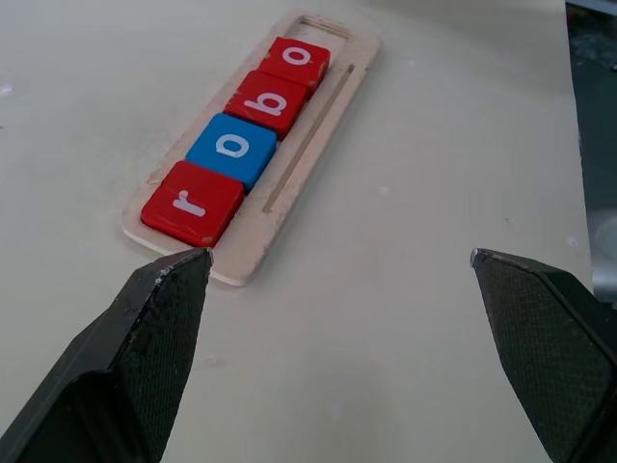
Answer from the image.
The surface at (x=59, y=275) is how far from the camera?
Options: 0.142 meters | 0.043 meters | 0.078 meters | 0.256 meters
0.142 meters
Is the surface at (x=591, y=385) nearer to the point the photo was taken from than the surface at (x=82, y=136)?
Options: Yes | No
Yes
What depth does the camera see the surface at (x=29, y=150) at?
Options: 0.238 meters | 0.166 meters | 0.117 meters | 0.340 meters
0.166 meters
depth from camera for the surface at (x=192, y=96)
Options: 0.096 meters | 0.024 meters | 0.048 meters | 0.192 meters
0.192 meters
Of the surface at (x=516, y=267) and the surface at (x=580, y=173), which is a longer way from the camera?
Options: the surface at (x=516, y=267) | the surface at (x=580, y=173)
the surface at (x=580, y=173)
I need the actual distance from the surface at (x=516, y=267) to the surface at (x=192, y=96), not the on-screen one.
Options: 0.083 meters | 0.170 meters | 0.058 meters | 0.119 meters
0.170 meters
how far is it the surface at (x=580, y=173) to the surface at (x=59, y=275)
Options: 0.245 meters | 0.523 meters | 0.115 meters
0.245 meters
